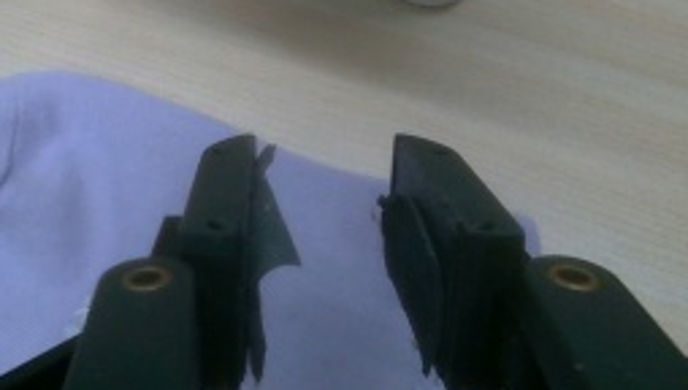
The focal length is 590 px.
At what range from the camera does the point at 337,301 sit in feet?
0.465

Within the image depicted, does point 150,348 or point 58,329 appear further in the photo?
point 58,329

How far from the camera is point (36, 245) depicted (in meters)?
0.141

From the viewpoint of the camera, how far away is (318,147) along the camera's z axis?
0.157 meters

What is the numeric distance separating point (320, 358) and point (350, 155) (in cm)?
5.2

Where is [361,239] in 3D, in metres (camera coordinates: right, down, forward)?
(0.004, 0.011, 0.147)

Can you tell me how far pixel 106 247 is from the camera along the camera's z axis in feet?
0.466

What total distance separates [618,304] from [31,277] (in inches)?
5.05

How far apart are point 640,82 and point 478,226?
117mm

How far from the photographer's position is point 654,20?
6.89 inches

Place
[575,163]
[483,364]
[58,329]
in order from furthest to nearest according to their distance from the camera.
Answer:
[575,163] > [58,329] > [483,364]

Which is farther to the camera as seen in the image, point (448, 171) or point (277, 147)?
point (277, 147)

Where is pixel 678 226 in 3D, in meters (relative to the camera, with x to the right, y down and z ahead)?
(0.082, 0.007, 0.158)

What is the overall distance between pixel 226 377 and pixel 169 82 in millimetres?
108

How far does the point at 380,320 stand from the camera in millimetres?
141

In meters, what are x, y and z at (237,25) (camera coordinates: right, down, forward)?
(-0.031, -0.049, 0.166)

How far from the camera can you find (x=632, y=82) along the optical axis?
0.554 ft

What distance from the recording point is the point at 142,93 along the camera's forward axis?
158 millimetres

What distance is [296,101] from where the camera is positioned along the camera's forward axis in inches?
6.33

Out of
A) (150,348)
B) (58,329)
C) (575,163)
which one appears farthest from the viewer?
(575,163)

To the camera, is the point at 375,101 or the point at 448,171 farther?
the point at 375,101

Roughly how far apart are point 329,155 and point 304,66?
28mm
